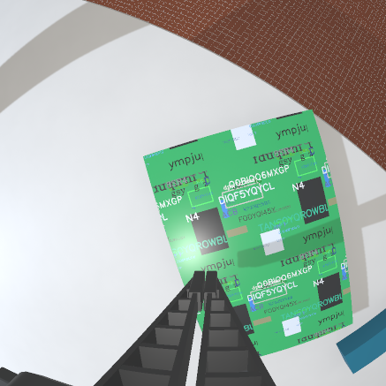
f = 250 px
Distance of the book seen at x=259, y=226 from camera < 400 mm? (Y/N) Y
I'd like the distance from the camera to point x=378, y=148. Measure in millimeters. 909 mm
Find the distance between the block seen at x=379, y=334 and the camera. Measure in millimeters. 171 mm
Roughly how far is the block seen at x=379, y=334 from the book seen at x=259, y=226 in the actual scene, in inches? 6.9 in
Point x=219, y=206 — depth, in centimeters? 18.3 cm
